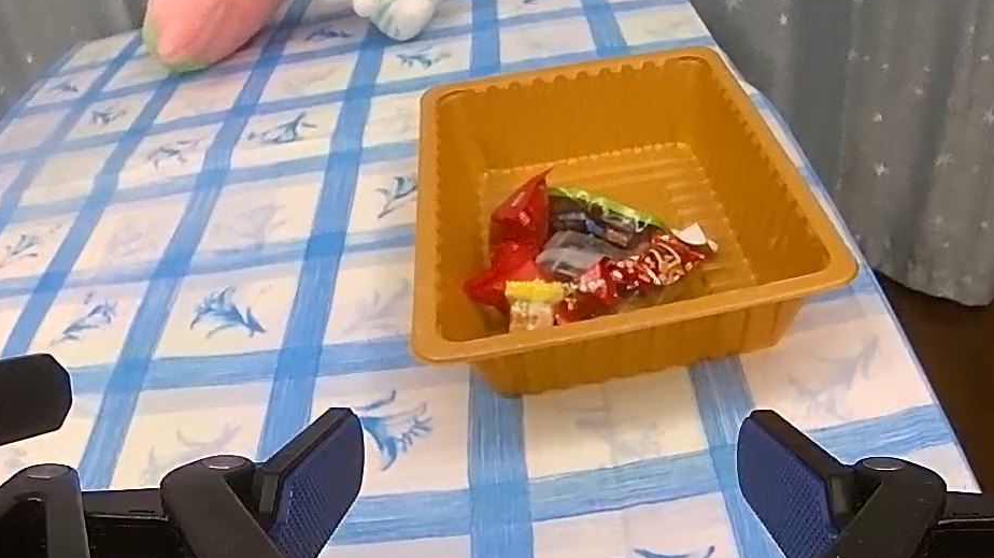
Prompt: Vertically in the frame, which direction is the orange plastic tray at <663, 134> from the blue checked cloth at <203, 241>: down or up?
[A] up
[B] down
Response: [A] up

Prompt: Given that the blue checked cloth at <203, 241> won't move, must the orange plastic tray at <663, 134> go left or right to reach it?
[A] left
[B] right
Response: [A] left

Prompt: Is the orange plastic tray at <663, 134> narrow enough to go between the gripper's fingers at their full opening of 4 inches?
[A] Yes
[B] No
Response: [B] No

